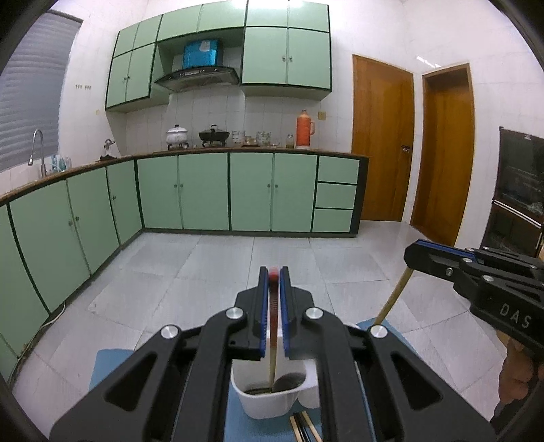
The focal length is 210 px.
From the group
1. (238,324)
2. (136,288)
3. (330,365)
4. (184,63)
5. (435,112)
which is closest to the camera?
(330,365)

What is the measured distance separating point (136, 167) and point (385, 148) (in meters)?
2.693

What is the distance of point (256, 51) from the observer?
4.425ft

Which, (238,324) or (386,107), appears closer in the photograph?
(238,324)

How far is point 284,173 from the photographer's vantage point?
1675 millimetres

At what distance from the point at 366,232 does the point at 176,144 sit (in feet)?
6.938

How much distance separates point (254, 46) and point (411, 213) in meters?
2.607

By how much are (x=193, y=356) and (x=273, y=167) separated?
1.671 meters

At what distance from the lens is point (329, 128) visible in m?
2.039

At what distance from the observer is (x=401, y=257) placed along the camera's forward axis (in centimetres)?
156.8

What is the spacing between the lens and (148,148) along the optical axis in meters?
2.034

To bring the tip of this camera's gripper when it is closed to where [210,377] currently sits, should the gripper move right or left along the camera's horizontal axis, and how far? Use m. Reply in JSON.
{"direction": "left", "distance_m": 0.017}

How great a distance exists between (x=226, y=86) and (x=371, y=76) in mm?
1657

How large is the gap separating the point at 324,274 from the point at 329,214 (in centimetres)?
63.9

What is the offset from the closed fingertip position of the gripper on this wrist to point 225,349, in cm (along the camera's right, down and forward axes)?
(-1.6, 0.7, -7.1)

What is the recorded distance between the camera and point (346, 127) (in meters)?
2.034

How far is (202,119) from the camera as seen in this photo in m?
1.964

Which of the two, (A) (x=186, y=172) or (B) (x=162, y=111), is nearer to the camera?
(A) (x=186, y=172)

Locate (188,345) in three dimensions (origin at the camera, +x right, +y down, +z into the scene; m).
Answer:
(-0.031, 0.044, 0.062)

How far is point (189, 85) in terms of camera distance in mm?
1692

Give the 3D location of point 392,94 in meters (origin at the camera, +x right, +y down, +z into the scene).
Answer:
(1.447, -1.560, 1.859)

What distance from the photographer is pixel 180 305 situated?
1.011m

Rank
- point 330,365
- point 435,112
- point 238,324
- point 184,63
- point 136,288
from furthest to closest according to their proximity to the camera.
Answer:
1. point 435,112
2. point 184,63
3. point 136,288
4. point 238,324
5. point 330,365

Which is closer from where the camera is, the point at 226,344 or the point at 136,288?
the point at 226,344

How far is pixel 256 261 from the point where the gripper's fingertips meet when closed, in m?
1.381

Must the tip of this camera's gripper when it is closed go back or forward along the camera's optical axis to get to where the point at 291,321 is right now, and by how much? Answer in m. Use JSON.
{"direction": "back", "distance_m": 0.056}

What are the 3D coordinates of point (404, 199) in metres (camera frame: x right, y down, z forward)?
(1.734, -0.309, 2.359)
